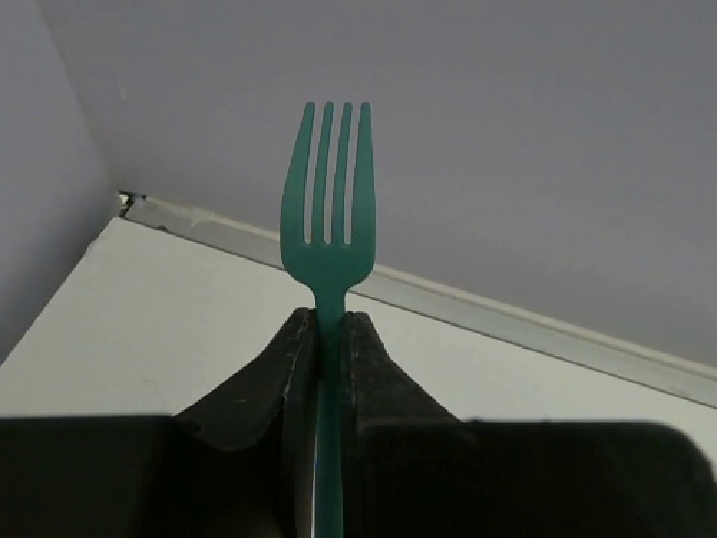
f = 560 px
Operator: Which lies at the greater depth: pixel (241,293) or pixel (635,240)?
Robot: pixel (241,293)
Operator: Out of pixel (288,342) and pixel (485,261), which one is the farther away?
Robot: pixel (485,261)
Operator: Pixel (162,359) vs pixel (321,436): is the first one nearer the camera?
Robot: no
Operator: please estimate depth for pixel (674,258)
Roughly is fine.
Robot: around 14 in
